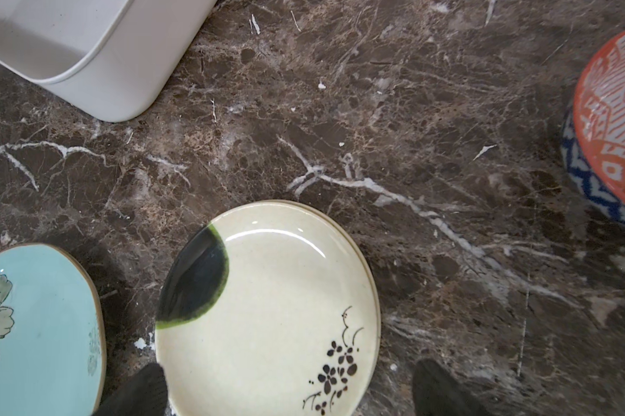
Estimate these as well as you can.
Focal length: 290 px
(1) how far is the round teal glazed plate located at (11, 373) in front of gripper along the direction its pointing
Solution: Around 106 mm.
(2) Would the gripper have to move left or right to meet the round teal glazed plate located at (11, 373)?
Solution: Left.
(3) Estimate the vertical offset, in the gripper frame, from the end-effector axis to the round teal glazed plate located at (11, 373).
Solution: Down: 143 mm.
